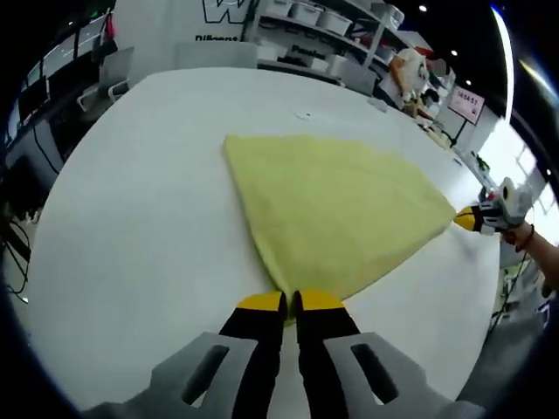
Prompt: delta depth the garment at pixel (x=335, y=209) vs the white worktop at pixel (x=140, y=218)?
Response: 5.8 centimetres

Prompt: Can you see whether the point at (x=256, y=210) or the point at (x=401, y=189) is farther from the camera?
Response: the point at (x=401, y=189)

Prompt: which of the point at (x=311, y=207) and the point at (x=347, y=180) does the camera see from farther away
Response: the point at (x=347, y=180)

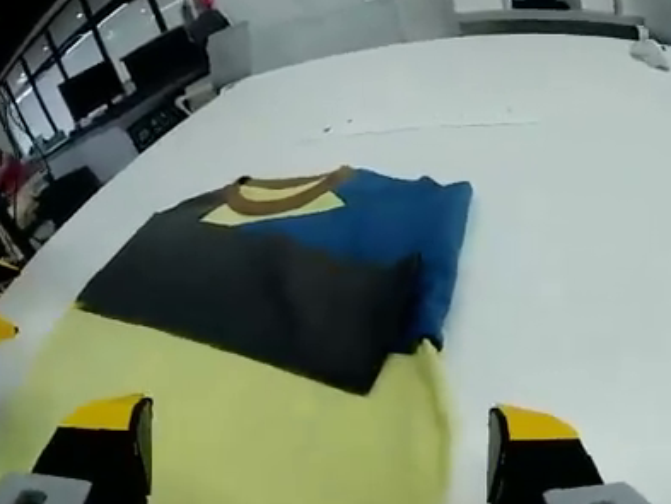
Prompt: Can you see whether the point at (x=19, y=390) or the point at (x=197, y=17) is farther from the camera?
Response: the point at (x=197, y=17)

Prompt: which of the yellow sheet at pixel (x=241, y=457) and the garment at pixel (x=292, y=263) does the camera see from farther away
Response: the garment

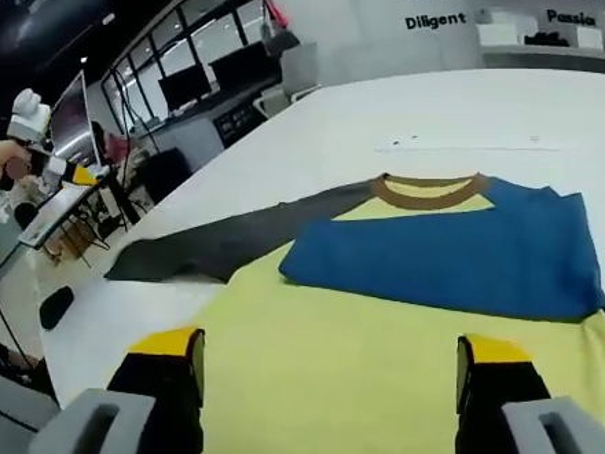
Prompt: Can you see whether the dark sleeve at pixel (x=212, y=248) or the shirt at pixel (x=418, y=341) is farther from the camera?
Response: the dark sleeve

Prompt: which of the point at (x=136, y=48) and the point at (x=264, y=28) does the camera see from farther away
Response: the point at (x=136, y=48)

